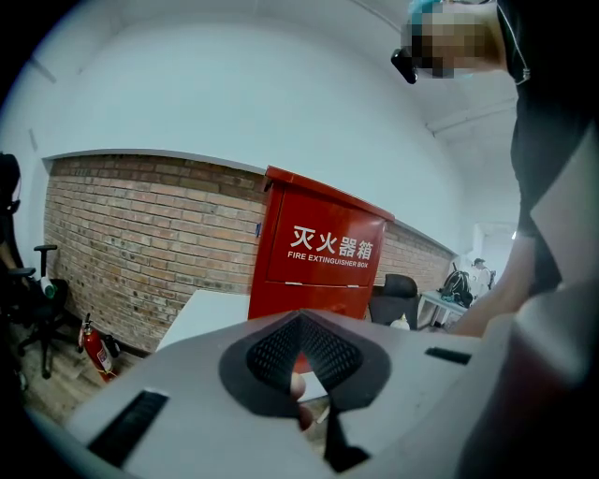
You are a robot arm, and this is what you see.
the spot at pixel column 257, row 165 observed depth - 612 millimeters
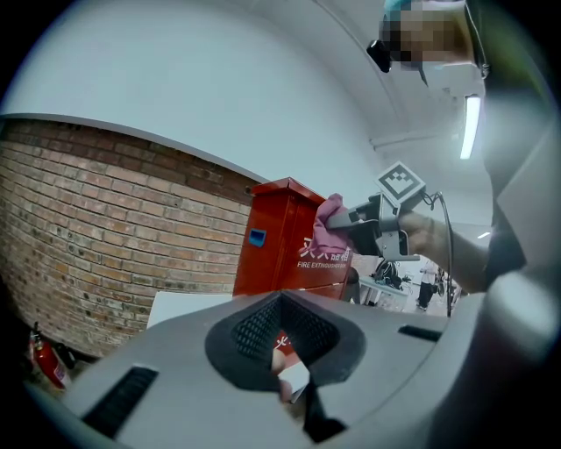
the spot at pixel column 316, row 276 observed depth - 314 millimeters
